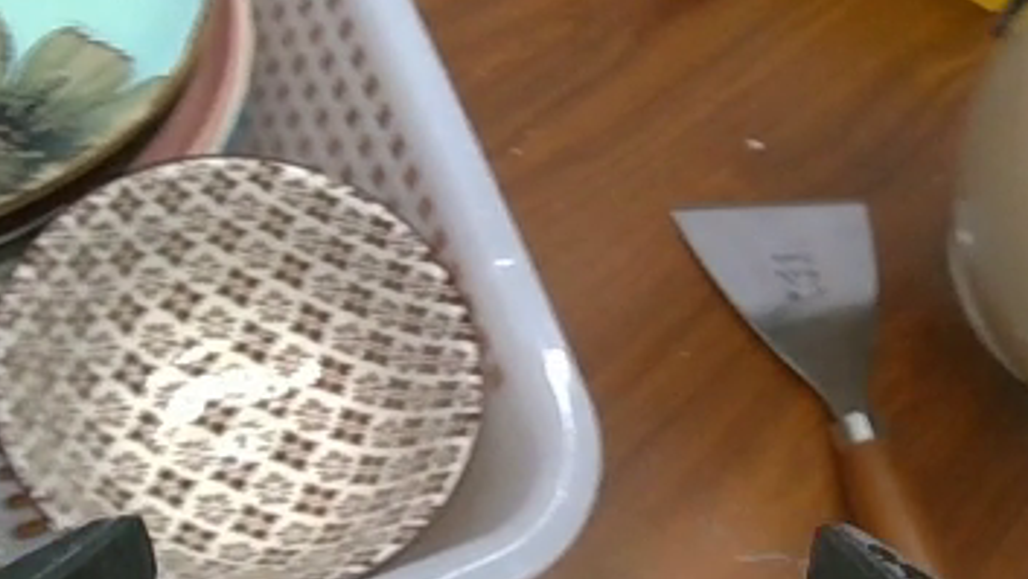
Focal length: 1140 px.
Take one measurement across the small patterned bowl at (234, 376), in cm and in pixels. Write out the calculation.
Physical size ≈ 11.5 cm
Edge pixels: (27, 253), (448, 502)
Apparent size = √((448 − 27)² + (502 − 253)²) = 489 px
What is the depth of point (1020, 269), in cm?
33.9
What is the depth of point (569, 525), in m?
0.267
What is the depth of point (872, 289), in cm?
45.5
